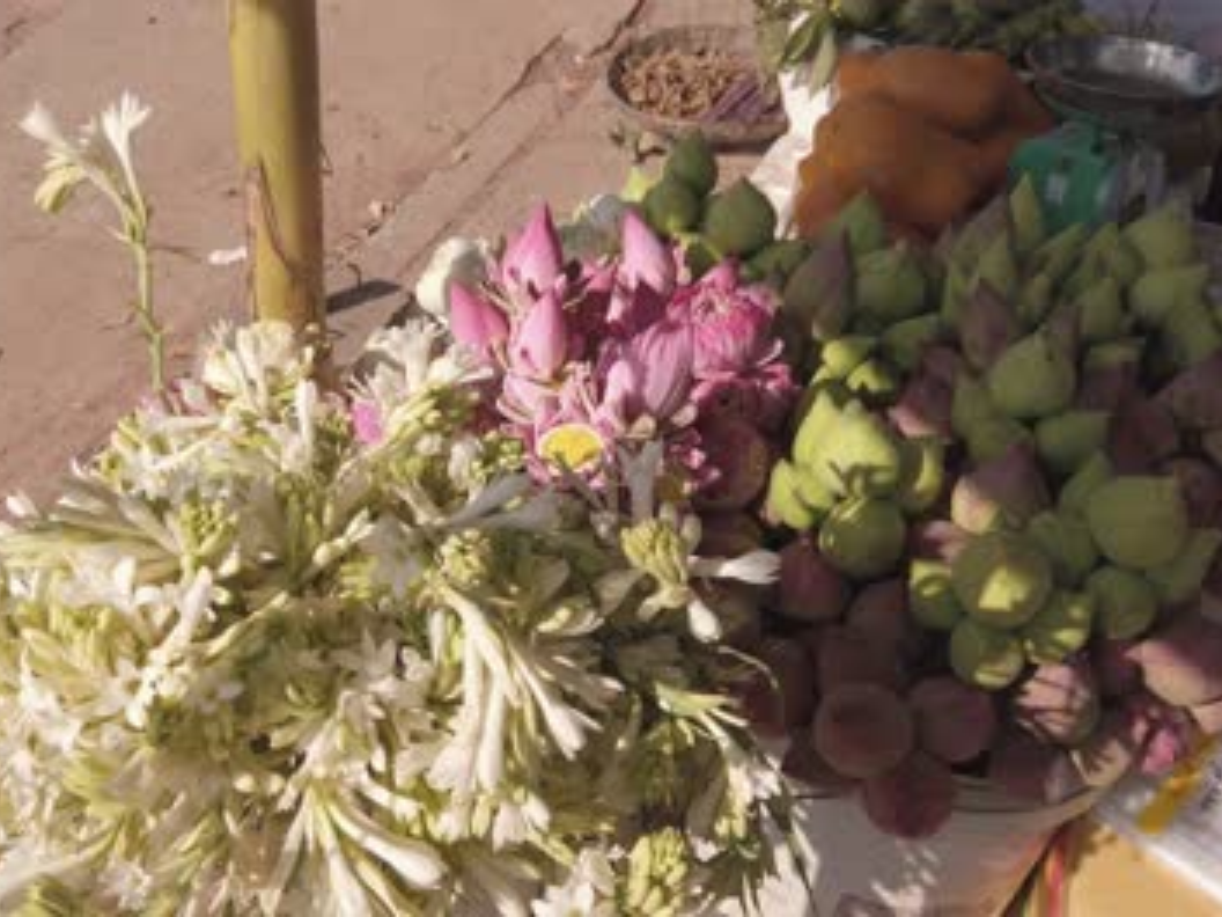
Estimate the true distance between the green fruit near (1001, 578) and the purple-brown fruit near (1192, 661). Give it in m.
0.15
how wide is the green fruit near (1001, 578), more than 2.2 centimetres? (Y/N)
Y
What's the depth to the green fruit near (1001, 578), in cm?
127
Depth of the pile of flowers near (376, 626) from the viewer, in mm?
1110
